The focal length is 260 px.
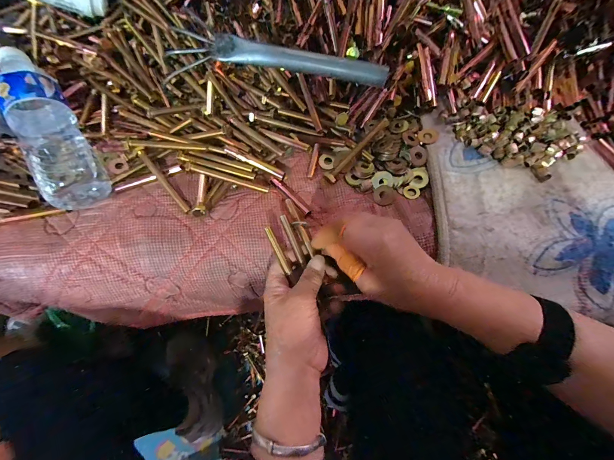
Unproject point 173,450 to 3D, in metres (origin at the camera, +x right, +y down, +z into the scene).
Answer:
(-0.321, 0.530, 0.634)

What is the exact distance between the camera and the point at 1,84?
29.5 centimetres

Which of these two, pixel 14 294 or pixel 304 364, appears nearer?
pixel 304 364

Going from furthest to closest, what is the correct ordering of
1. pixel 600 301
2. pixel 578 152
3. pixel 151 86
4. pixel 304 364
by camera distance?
1. pixel 151 86
2. pixel 578 152
3. pixel 600 301
4. pixel 304 364

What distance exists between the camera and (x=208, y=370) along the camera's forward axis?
2.168 feet

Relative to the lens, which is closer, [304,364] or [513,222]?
[304,364]

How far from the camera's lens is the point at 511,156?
0.320m

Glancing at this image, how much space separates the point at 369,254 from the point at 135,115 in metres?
0.380

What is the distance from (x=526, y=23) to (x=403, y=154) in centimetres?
23.8

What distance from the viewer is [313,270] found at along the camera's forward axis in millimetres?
265

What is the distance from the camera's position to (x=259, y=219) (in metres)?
0.314

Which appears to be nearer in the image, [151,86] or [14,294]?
[14,294]

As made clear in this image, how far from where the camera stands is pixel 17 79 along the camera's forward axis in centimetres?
29.7

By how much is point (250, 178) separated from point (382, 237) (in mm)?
181

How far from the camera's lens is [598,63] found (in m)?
0.359

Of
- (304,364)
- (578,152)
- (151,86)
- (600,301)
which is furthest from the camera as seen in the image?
(151,86)

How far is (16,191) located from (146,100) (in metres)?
0.195

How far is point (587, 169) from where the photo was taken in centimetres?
31.8

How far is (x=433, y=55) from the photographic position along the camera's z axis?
0.371m

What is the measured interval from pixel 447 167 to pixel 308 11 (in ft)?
0.910

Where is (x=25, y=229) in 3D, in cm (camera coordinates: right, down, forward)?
(-33.2, -0.1, 31.1)

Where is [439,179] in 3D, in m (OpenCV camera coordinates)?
(0.159, -0.060, 0.316)
